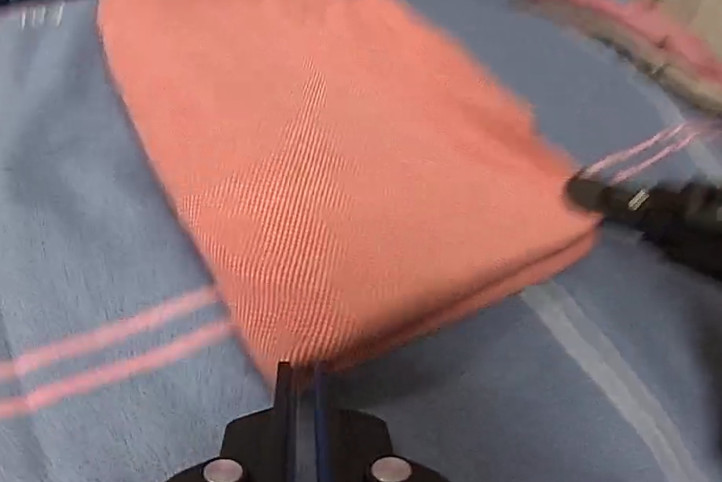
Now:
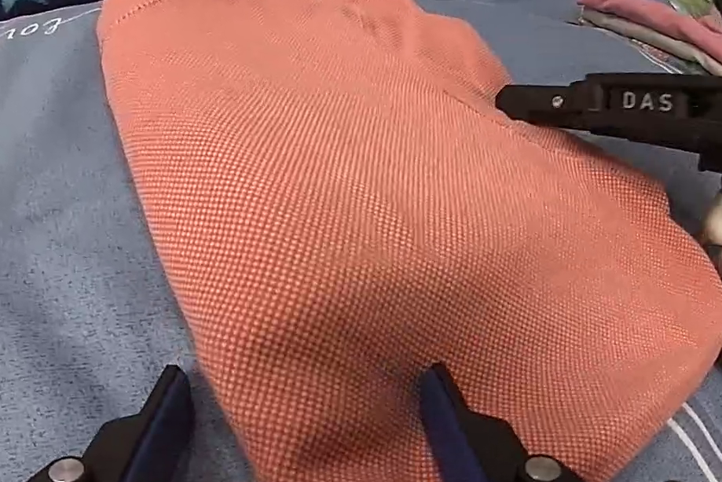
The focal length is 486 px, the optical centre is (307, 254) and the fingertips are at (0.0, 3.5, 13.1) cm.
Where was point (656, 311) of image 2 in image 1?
[528, 228]
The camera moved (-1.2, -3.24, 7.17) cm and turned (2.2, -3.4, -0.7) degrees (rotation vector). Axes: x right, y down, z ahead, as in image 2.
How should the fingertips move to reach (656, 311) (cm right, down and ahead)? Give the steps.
Same point in image 1: (528, 228)
Lens distortion: too large to triangulate
Depth ≈ 13.8 cm
Right of the camera ≈ 12.3 cm
Down from the camera ≈ 2.0 cm
From the fingertips = (right, down, depth) − fingertips = (12.3, 2.0, 13.8) − (0.0, 3.5, 13.1) = (12.3, -1.5, 0.7) cm
Would the fingertips close on that exact spot? no
